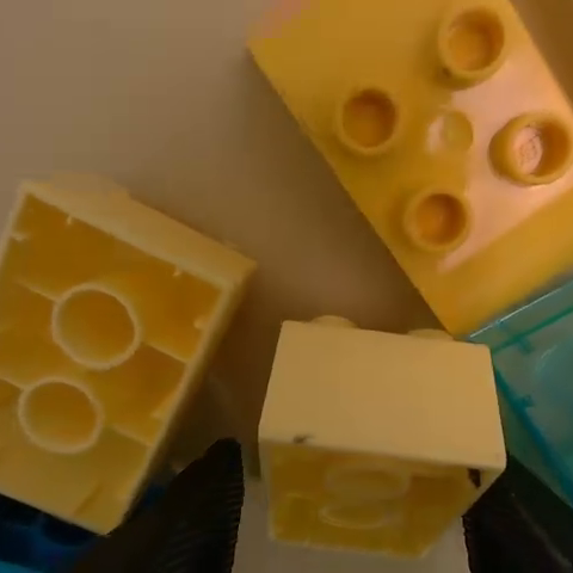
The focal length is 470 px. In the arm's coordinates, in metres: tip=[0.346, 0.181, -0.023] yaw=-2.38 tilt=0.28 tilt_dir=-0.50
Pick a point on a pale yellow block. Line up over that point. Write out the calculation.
Pale yellow block: pixel (381, 400)
Where the gripper would land: (351, 460)
Gap right in the picture ~ 0.006 m
Gap up in the picture ~ 0.024 m
Picture right, in the arm's axes = (cos(yaw), sin(yaw)) = (cos(-2.38), sin(-2.38)) = (-0.724, -0.690)
Picture up, in the arm's axes = (-sin(yaw), cos(yaw)) = (0.690, -0.724)
Move = gap right * picture right + gap up * picture up = 0.006 * (-0.724, -0.690) + 0.024 * (0.690, -0.724) = (0.012, -0.022) m
New position = tip + move = (0.346, 0.181) + (0.012, -0.022) = (0.358, 0.159) m
Length of the move = sqrt(0.012**2 + (-0.022)**2) = 0.025 m
Already lined up (within 0.02 m)? 0.025 >= 0.02, so no
